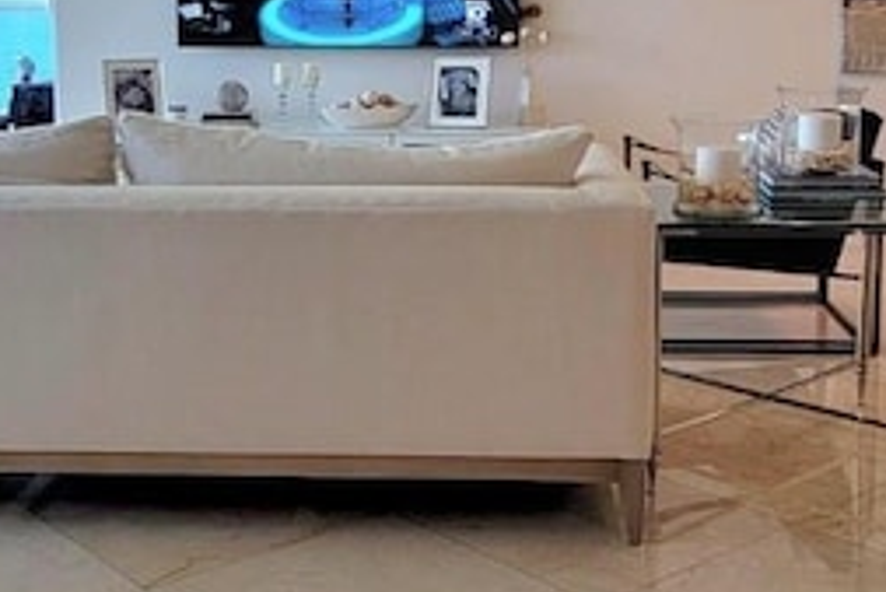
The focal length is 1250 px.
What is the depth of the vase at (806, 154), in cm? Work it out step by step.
Edges: (755, 171), (876, 171)
Real size ≈ 32.0 cm
Size in pixels = 876 − 755 = 121 px
Distance = focal length × real size ÷ size in pixels = 1250 × 32.0 ÷ 121 = 330.6 cm
